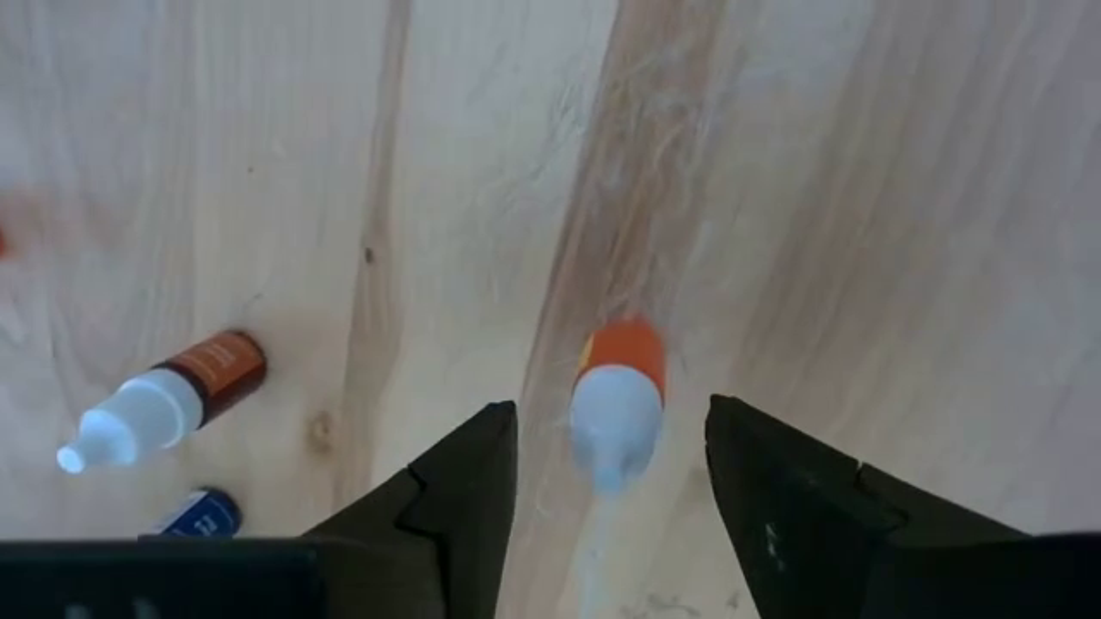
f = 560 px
The small bottle @ (169, 401) sits 4.7 inches from the camera.
In reality, the small bottle @ (169, 401) is 0.7 inches wide.
